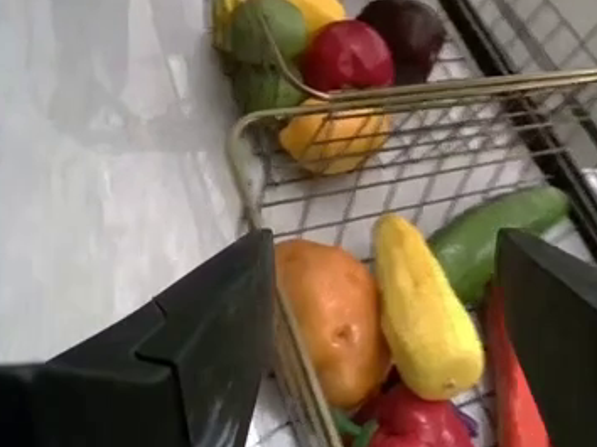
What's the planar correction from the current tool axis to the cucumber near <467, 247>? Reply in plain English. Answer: Aligning the claw with the cucumber near <467, 247> in the end effector's frame takes 2.9 in to the right and 4.6 in down.
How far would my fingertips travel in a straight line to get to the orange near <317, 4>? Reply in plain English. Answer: Straight-line range from the fingertips to the orange near <317, 4>: 14.0 in.
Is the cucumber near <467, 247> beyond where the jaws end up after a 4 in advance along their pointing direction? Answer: Yes
